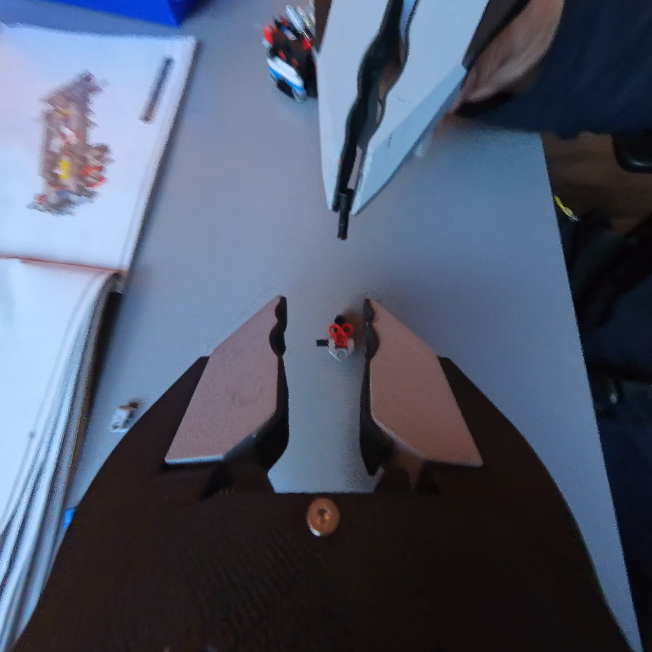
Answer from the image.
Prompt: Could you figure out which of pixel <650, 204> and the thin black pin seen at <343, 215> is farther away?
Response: pixel <650, 204>

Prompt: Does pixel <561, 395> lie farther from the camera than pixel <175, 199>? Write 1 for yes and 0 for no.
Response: 0

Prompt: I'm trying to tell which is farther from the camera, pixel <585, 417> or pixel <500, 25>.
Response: pixel <585, 417>

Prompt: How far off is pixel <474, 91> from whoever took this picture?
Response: approximately 6.9 inches

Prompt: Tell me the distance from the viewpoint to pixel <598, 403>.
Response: approximately 8.6 inches

